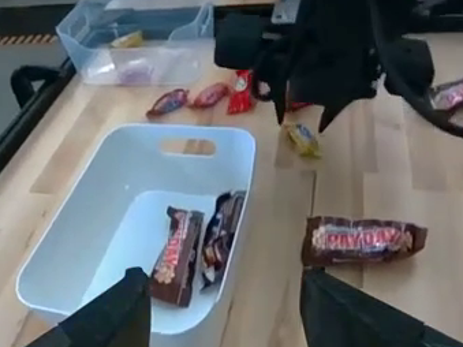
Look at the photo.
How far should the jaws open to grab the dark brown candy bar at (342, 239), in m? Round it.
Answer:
It's about 0.03 meters across.
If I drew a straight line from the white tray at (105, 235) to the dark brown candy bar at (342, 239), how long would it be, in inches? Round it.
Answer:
~8 inches
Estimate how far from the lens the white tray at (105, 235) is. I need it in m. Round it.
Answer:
The white tray at (105, 235) sits about 0.41 meters away.
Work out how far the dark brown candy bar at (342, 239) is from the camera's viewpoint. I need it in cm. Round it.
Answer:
It's about 35 centimeters away.
